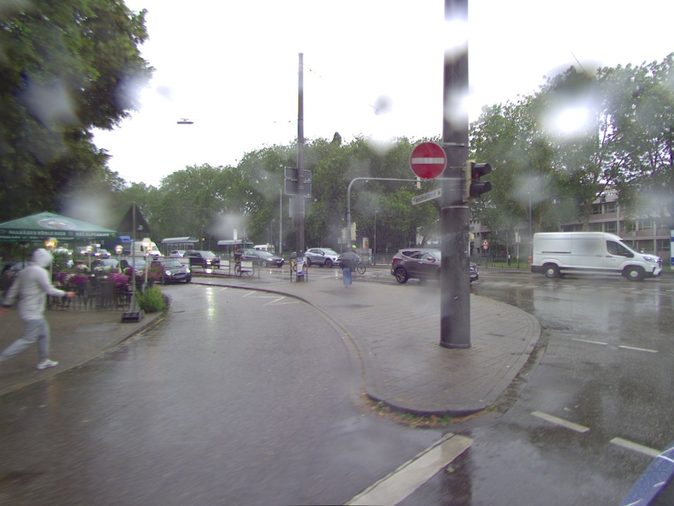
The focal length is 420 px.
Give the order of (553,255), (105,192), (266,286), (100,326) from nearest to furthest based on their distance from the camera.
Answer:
(100,326) < (266,286) < (553,255) < (105,192)

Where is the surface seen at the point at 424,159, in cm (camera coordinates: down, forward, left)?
(-143, 663, -139)

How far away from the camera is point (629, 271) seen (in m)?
20.6

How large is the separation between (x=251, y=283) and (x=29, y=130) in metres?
13.0

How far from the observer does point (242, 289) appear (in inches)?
793

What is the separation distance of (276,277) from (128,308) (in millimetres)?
11487

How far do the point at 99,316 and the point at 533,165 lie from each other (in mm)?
47616

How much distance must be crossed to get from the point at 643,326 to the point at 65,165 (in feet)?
46.0

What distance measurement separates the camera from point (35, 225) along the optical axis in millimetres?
15058

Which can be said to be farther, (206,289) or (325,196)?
(325,196)

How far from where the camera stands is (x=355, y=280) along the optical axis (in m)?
22.3

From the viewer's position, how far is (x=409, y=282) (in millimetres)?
20812

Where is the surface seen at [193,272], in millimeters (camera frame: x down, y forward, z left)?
(1348, 30136, 10357)

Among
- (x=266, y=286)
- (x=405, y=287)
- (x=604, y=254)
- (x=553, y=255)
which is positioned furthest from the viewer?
(x=553, y=255)

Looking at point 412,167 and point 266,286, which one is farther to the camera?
point 266,286

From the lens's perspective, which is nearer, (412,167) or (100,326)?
(412,167)

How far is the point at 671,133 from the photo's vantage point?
44618 mm

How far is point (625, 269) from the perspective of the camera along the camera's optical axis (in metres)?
20.6

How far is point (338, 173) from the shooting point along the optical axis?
66306 mm

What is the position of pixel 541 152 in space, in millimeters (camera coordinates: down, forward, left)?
(-9607, 41577, -20303)

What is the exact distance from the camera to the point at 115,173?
6769cm

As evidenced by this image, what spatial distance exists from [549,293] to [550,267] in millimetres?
1387

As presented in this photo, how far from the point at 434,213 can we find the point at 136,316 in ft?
195
